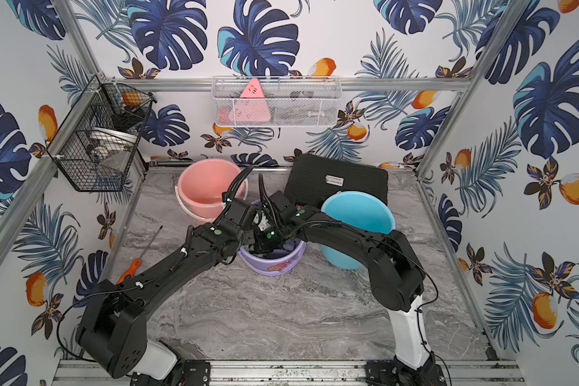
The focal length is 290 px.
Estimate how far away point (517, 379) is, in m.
0.771
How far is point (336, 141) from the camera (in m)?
1.163
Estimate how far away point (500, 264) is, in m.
0.842
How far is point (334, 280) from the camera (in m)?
0.937
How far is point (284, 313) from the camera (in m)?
0.869
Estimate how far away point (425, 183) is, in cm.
125.7
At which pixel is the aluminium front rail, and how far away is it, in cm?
(474, 381), 77.2 cm
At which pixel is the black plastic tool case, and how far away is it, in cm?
(315, 179), 111.4 cm
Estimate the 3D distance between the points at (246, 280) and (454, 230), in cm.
76.6
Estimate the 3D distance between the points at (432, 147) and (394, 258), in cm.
75.4
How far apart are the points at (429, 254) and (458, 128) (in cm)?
47.0
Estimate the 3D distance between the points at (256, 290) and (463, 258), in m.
0.723
